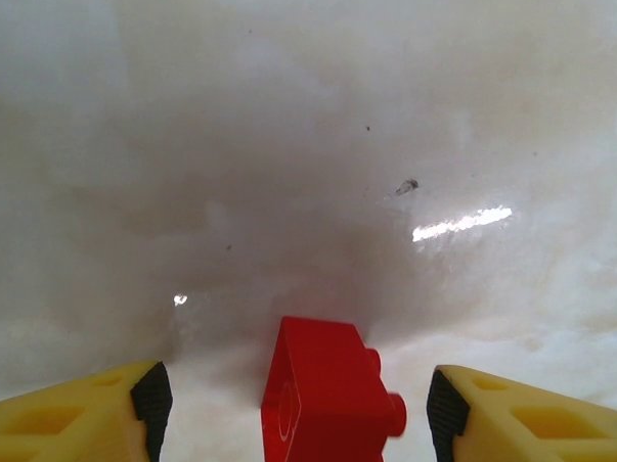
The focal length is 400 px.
Q1. How much farther away does the spot at (470, 100) sit than the spot at (115, 459)?
A1. Roughly 2.0 centimetres.

Q2. How much farther away does the spot at (526, 237) sit than the red lego seen at (327, 402)?
A2. Roughly 2.9 centimetres.

Q3. Let me know the depth of the spot at (501, 172).
A3. Roughly 9.8 centimetres.

Q4. Depth reading at the spot at (26, 266)?
A4. Roughly 8.7 centimetres.

Q5. How far into the scene is the spot at (47, 333), counting from the camera?
A5. Roughly 9.3 centimetres.

Q6. How far does the spot at (122, 274) lie from the point of view of this shot?
A6. Roughly 9.1 centimetres.

Q7. Next, the distance between the spot at (470, 100) and the red lego seen at (327, 402).
A7. Roughly 7.1 centimetres.

